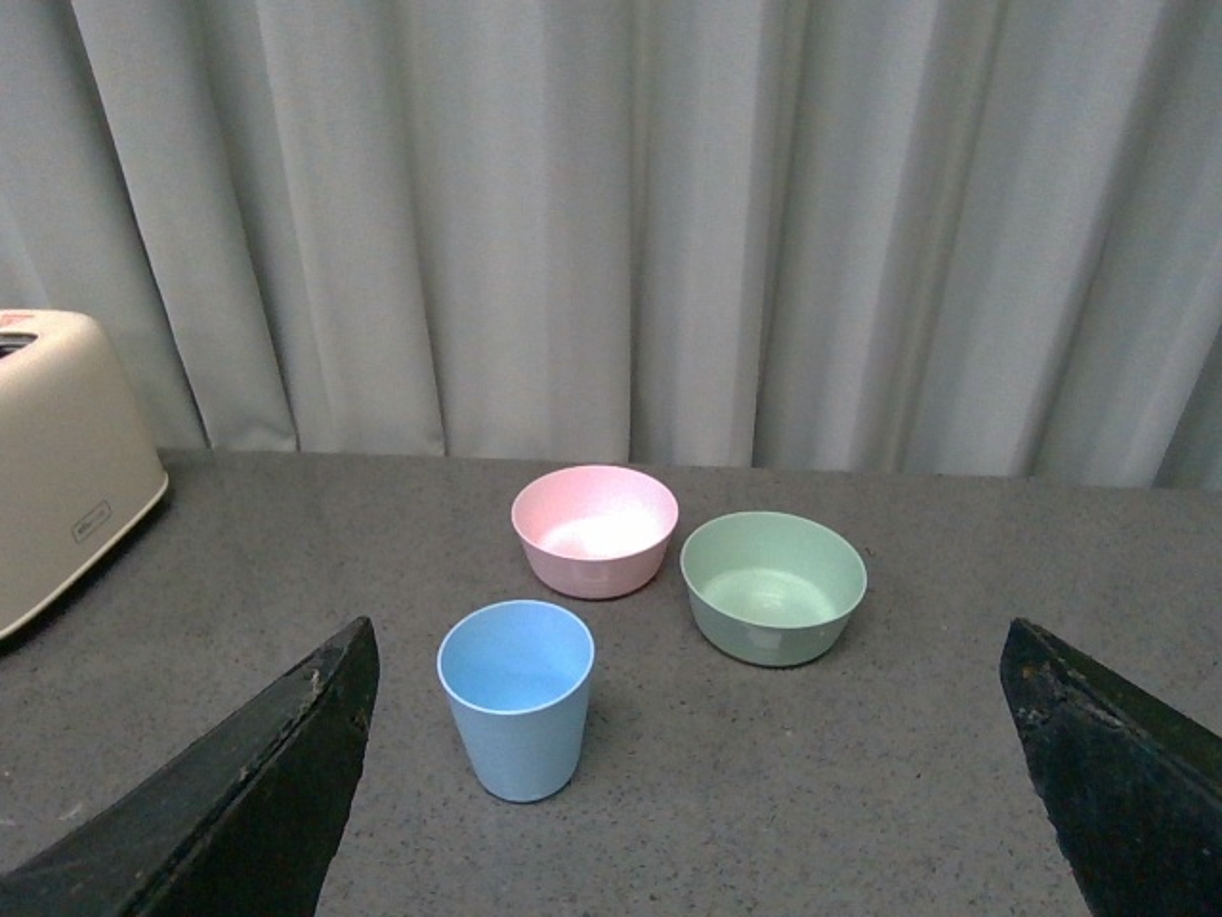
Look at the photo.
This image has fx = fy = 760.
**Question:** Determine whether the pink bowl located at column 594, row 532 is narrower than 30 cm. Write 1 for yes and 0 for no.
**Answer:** 1

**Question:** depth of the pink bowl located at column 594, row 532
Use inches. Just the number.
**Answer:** 23.7

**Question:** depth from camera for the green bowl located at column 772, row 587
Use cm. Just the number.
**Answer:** 54.1

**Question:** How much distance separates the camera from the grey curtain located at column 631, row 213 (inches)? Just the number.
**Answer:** 23.9

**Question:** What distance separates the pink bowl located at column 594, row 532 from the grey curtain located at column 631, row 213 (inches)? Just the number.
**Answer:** 10.1

